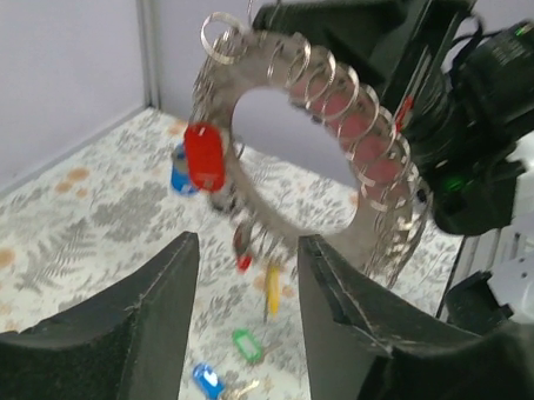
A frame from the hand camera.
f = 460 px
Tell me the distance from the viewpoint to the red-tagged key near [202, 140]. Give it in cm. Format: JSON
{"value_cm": 22.3}
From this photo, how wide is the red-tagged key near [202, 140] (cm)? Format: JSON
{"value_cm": 1.8}
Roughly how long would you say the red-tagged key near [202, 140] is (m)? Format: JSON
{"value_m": 0.035}
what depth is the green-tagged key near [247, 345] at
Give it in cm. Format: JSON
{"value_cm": 59.4}
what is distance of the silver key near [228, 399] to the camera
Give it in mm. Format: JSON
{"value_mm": 540}
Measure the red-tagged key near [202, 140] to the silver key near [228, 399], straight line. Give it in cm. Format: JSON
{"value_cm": 41.9}
